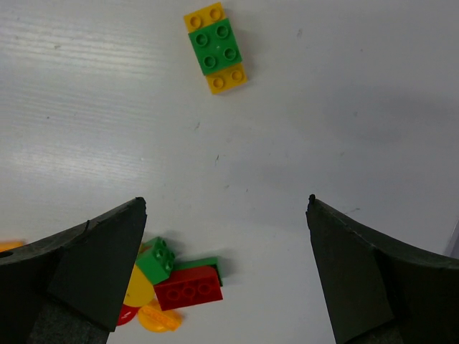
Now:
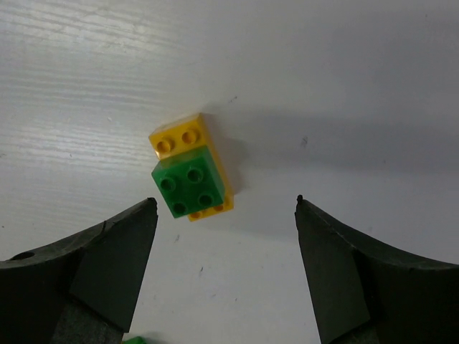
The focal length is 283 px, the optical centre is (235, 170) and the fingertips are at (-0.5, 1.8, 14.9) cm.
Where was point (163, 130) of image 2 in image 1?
[193, 11]
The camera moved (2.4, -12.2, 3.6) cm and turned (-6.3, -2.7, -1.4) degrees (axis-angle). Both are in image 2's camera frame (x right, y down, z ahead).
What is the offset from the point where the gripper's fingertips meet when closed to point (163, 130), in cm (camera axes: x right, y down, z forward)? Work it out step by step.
In image 1: (193, 11)
Lens distortion: small
Without the rotation = (193, 11) rotated by (6.3, 2.7, 1.4) degrees = (209, -33)
Parallax in y = -33 - 130 = -163 px
Pixels from centre = -33 - 170 = -203 px
Depth = (focal length · move down - pixels from centre · move ahead) / parallax = (283 · (-12.2) - (-203) · 3.6) / (-163) = (-3452.6 - (-730.8)) / (-163) = -2721.8 / (-163) = 16.7 cm
Right of the camera = (x - centre x) · depth / focal length = (163 - 235) · 16.7 / 283 = -4.2 cm
Down from the camera = (y - centre y) · depth / focal length = (130 - 170) · 16.7 / 283 = -2.4 cm
From the fingertips = (right, down, depth) - fingertips = (-4.2, -2.4, 16.7) - (-0.5, 1.8, 14.9) = (-3.7, -4.2, 1.8) cm
Would the fingertips close on that exact spot? no
